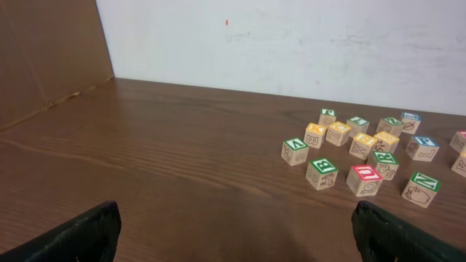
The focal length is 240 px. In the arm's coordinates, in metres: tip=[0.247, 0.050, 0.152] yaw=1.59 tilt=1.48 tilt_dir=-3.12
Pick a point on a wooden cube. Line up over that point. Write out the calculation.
Wooden cube: at (365, 179)
Going straight down, the gripper lands: below the picture
Error right in the picture ≈ 0.174 m
Error up in the picture ≈ 0.168 m
Picture right, in the arm's axes = (cos(yaw), sin(yaw)) = (cos(1.59), sin(1.59)) = (-0.019, 1.000)
Picture up, in the arm's axes = (-sin(yaw), cos(yaw)) = (-1.000, -0.019)
Move = error right × picture right + error up × picture up = 0.174 × (-0.019, 1.000) + 0.168 × (-1.000, -0.019) = (-0.171, 0.171) m
Goal = tip + move = (0.247, 0.050) + (-0.171, 0.171) = (0.076, 0.221) m
Length of the move = √((-0.171)² + 0.171²) = 0.242 m
Already lined up (within 0.02 m)? 0.242 ≥ 0.02, so no
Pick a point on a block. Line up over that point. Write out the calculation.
Block: at (423, 186)
Going straight down, the gripper lands: below the picture
Error right in the picture ≈ 0.244 m
Error up in the picture ≈ 0.155 m
Picture right, in the arm's axes = (cos(yaw), sin(yaw)) = (cos(1.59), sin(1.59)) = (-0.019, 1.000)
Picture up, in the arm's axes = (-sin(yaw), cos(yaw)) = (-1.000, -0.019)
Move = error right × picture right + error up × picture up = 0.244 × (-0.019, 1.000) + 0.155 × (-1.000, -0.019) = (-0.160, 0.241) m
Goal = tip + move = (0.247, 0.050) + (-0.160, 0.241) = (0.087, 0.291) m
Length of the move = √((-0.160)² + 0.241²) = 0.289 m
Already lined up (within 0.02 m)? 0.289 ≥ 0.02, so no
